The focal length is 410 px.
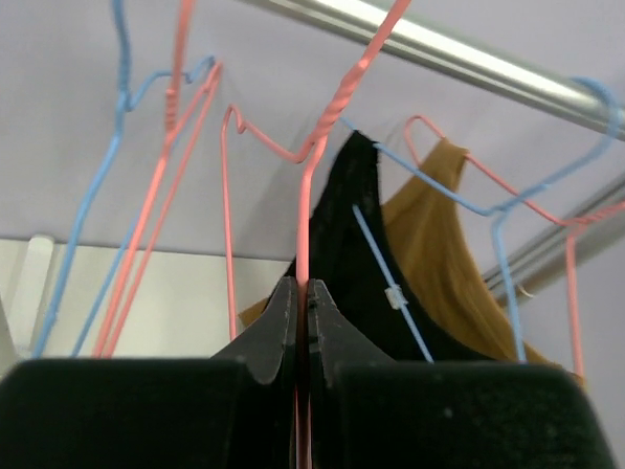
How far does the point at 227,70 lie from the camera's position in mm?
402

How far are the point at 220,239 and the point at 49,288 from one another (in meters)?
0.240

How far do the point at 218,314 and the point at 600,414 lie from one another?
677mm

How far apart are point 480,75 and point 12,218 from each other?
579mm

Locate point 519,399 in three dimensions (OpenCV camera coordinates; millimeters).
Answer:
(17, 13, 33)

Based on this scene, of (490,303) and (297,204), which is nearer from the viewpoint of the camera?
(490,303)

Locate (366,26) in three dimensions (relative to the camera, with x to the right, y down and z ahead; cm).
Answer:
(2.4, -9.3, 18.3)

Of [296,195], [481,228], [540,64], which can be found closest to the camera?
[540,64]

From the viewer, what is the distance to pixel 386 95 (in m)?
0.461

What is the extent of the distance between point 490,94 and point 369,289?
10.99 inches

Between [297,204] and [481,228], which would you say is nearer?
[297,204]

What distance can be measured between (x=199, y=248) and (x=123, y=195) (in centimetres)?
16.2

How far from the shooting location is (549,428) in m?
0.031

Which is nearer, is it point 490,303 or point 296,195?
point 490,303

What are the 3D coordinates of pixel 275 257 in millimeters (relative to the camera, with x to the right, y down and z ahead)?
(-64, 40, 716)

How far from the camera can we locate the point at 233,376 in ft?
0.111

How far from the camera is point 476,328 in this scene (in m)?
0.402

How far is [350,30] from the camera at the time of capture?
0.184 m

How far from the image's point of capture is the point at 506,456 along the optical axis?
3.0cm

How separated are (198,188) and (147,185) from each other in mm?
63

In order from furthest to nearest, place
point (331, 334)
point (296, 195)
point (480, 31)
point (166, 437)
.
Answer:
point (296, 195)
point (480, 31)
point (331, 334)
point (166, 437)

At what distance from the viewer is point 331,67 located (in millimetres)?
417

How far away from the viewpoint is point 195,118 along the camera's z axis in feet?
1.446
